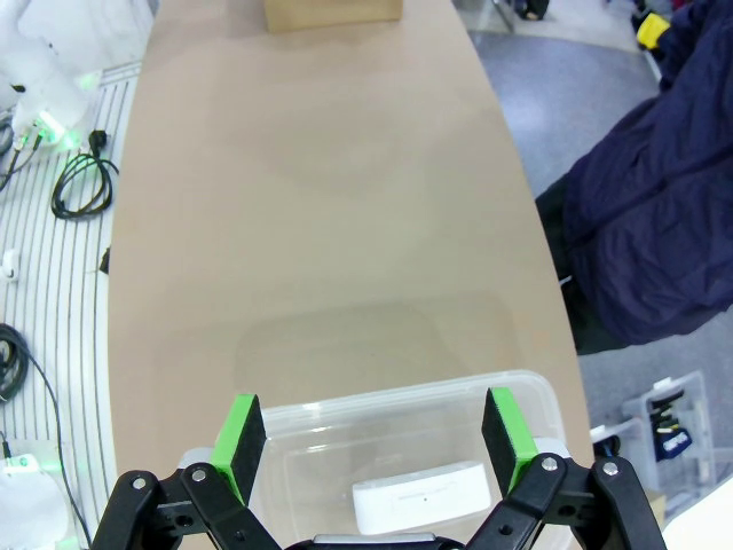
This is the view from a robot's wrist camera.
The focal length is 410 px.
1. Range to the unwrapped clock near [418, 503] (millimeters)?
360 millimetres
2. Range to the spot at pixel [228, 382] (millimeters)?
462 millimetres
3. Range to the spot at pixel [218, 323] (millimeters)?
483 millimetres
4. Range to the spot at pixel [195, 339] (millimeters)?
475 millimetres
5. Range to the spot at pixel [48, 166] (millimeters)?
694 millimetres
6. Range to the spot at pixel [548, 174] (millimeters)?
1670 millimetres
